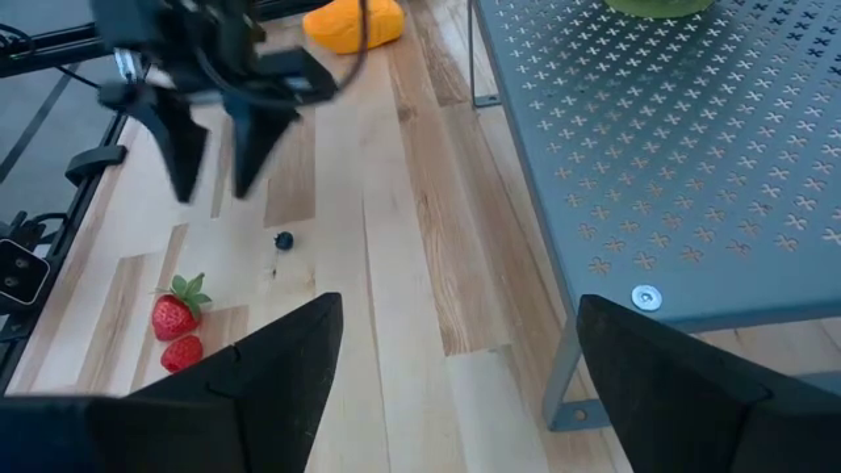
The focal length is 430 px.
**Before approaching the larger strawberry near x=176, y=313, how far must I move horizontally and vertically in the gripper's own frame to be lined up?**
left: 7.3 inches, down: 3.9 inches

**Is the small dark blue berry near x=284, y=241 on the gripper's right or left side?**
left

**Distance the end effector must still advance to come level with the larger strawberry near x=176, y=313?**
roughly 6.7 inches

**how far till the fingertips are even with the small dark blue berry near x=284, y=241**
roughly 9.3 inches

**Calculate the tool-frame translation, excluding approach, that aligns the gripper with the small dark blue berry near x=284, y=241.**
left: 5.0 inches, down: 2.8 inches

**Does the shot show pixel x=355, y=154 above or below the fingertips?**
above

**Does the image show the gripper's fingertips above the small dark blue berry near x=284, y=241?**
no

